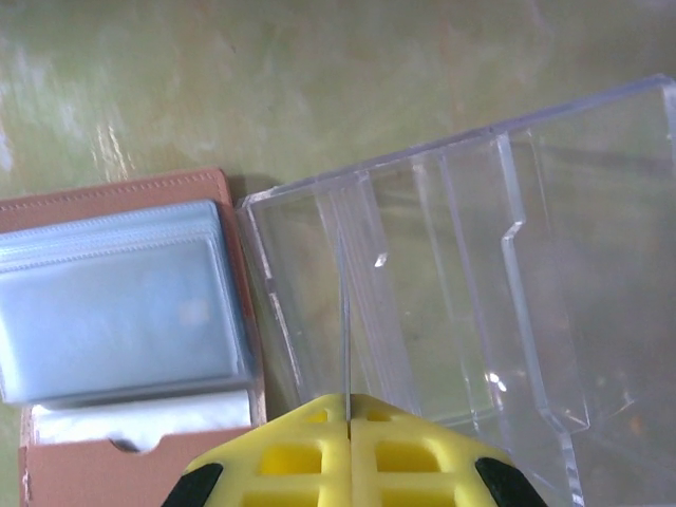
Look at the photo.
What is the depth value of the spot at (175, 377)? 153mm
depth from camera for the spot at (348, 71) 147mm
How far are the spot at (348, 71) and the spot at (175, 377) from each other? 129mm
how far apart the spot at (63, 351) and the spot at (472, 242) 159mm
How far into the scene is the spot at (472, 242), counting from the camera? 154mm
